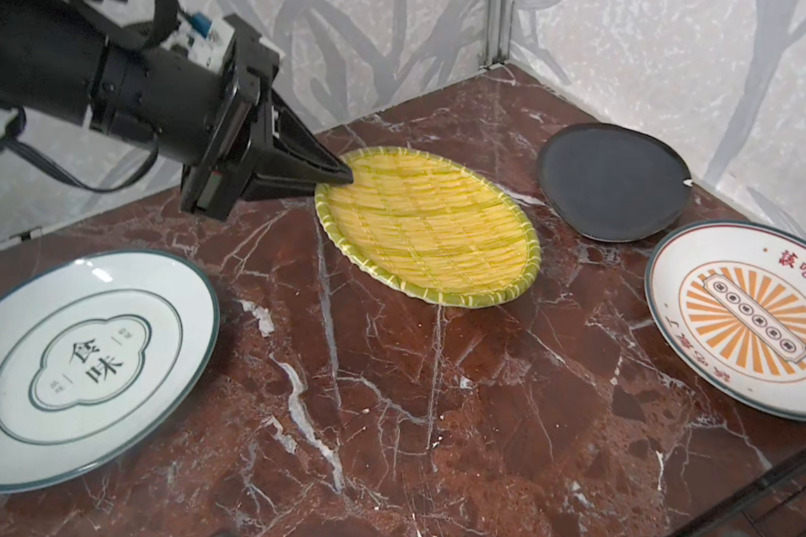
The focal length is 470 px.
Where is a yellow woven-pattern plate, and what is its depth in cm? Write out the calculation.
Pixel: (425, 223)
Edges: (350, 185), (531, 283)
Size in pixels = sqrt((531 - 350)^2 + (283 - 185)^2) = 206 px
Physical size ≈ 15.6 cm
Depth = focal length * physical size / size in pixels = 470 * 15.6 / 206 = 35.6 cm
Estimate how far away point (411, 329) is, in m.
0.411
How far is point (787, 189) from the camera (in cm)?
50.4
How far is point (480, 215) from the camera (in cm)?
42.0
